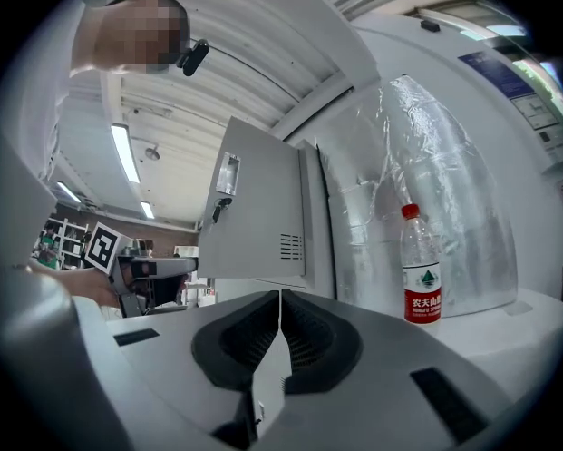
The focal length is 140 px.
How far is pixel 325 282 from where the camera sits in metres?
0.341

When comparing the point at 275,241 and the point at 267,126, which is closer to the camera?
the point at 275,241

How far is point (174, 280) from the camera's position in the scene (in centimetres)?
20.3

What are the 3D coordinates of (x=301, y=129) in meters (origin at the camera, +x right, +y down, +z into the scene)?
(0.201, -0.962, 1.200)

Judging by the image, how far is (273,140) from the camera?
37.9 cm

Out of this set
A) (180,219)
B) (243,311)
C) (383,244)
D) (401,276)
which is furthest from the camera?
(180,219)

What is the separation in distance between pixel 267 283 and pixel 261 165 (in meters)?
0.377

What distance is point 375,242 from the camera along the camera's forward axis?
29.1cm

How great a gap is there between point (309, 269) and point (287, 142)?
1.415 meters

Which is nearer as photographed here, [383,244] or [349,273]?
[383,244]

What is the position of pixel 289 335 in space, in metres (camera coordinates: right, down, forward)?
(0.006, 0.083, 0.088)

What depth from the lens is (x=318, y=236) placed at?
364 mm

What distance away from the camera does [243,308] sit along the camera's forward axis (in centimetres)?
7.2

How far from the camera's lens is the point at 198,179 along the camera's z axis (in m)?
2.235

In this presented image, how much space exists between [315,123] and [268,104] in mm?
543

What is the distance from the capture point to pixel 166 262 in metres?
0.169

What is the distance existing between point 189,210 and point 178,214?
67.6 centimetres

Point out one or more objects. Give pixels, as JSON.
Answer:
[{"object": "red-capped water bottle", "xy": [423, 266]}]
